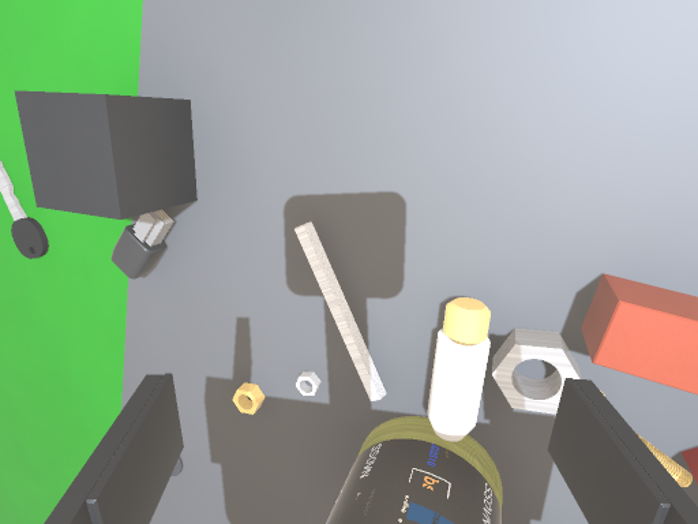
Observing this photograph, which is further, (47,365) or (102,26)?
(47,365)

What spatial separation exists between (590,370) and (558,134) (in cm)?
8.5

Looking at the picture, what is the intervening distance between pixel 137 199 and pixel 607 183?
164 mm

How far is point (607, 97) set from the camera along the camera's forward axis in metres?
0.13

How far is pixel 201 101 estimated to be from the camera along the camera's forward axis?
18.0 cm

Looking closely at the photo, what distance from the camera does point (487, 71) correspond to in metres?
0.14

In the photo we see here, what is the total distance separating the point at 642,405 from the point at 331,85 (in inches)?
6.35

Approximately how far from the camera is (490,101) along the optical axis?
14.4 cm

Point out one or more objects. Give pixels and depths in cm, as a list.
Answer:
- plug (460, 369): 15.5 cm
- nut (528, 388): 16.1 cm
- cube (108, 152): 15.0 cm
- key (23, 225): 23.6 cm

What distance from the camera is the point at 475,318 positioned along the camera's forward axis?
0.492 feet

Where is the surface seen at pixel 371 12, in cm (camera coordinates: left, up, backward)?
(-0.8, 8.5, -14.8)

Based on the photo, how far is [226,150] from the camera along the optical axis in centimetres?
18.3

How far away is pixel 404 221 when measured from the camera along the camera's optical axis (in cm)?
16.6

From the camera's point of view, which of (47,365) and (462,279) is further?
(47,365)

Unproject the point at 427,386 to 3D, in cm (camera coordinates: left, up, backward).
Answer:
(-3.3, -5.3, -18.3)

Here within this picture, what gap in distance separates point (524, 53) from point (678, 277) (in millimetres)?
87

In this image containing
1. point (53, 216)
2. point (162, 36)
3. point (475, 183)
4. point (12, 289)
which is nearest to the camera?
point (475, 183)

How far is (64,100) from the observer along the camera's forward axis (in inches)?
5.91
